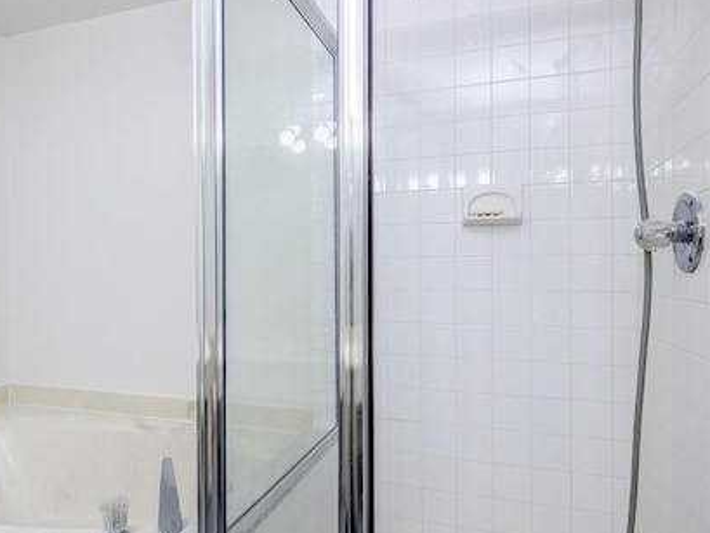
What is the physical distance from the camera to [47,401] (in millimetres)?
1998

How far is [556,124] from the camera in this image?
1.41m

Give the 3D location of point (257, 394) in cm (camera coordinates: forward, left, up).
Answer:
(94, 19, -24)

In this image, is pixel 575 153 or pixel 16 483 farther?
pixel 16 483

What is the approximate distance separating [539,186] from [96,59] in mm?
1747

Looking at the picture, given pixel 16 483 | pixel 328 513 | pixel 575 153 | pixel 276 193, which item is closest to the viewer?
pixel 328 513

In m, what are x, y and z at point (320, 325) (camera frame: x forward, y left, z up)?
(0.86, 0.06, -0.10)

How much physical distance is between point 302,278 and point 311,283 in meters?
0.04

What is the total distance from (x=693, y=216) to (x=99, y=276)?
1.91 m

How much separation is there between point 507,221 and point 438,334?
0.37 metres

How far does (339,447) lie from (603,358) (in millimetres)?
994

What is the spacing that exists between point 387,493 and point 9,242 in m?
1.85

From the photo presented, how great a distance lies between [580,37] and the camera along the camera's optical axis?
1402 mm

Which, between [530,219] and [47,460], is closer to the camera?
[530,219]

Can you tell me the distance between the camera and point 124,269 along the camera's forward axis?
1929mm

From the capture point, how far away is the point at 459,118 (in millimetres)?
1478

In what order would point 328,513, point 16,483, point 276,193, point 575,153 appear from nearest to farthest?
point 328,513 → point 276,193 → point 575,153 → point 16,483

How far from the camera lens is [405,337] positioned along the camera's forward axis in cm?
153

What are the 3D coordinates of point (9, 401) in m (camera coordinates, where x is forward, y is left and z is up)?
(2.04, 1.48, -0.58)

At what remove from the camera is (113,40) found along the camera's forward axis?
1962 millimetres

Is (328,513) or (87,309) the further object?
(87,309)

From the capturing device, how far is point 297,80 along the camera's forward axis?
3.09 ft

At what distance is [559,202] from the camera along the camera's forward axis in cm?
142
